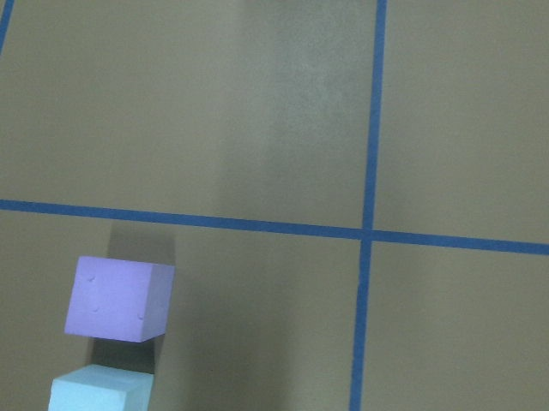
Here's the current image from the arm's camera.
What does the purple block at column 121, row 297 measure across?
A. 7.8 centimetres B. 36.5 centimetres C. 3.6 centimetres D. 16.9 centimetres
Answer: A
